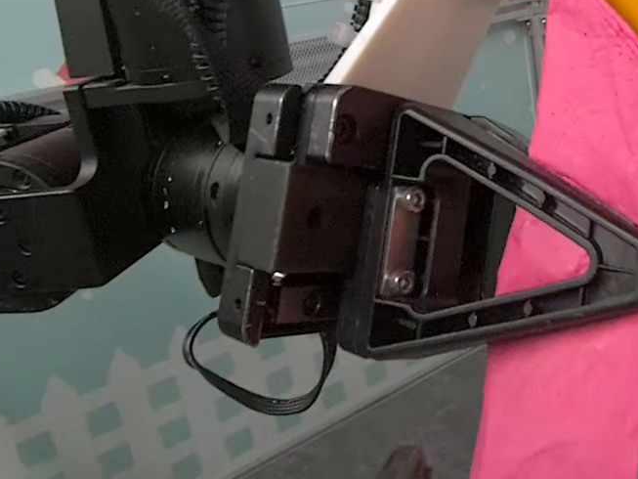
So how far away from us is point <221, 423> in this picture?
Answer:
Roughly 91.4 centimetres
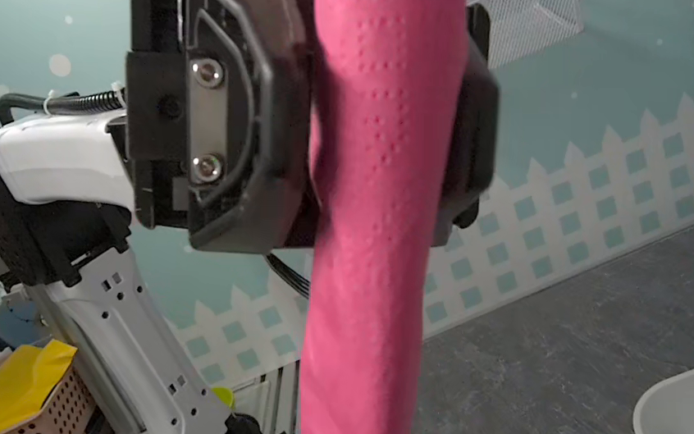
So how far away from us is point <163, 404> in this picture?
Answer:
Roughly 48.8 centimetres
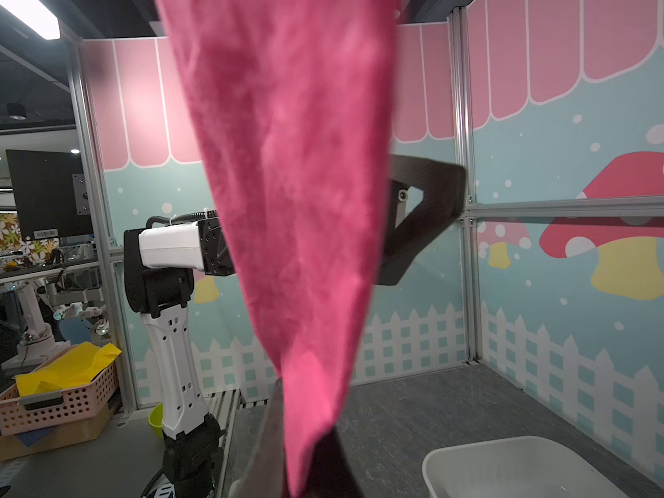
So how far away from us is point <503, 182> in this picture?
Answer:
Roughly 77.2 centimetres
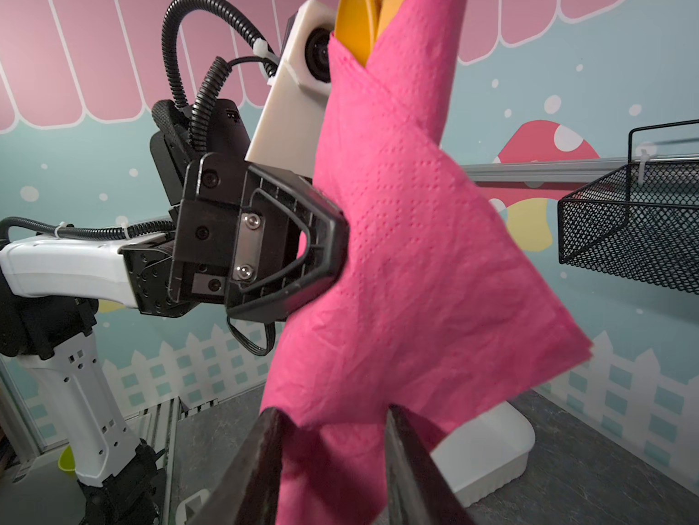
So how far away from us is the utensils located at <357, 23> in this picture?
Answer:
Roughly 9.3 centimetres
